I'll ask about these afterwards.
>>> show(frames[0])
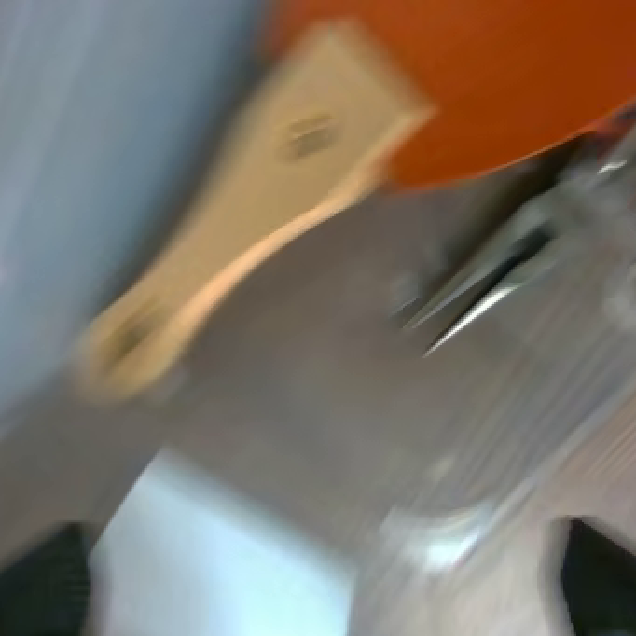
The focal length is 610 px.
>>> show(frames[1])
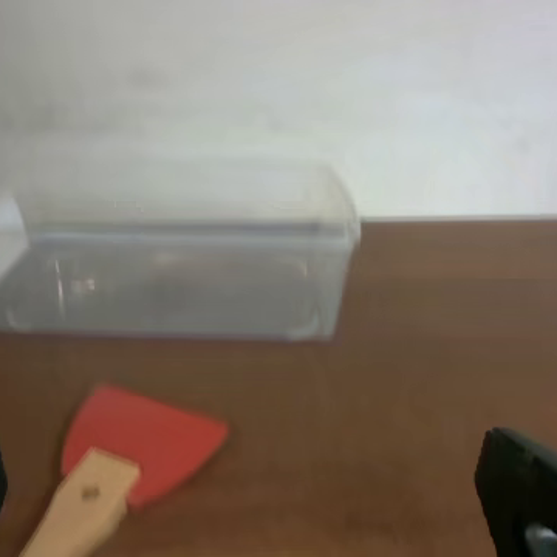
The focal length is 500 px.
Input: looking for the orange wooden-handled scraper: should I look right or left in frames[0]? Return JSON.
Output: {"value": "right"}
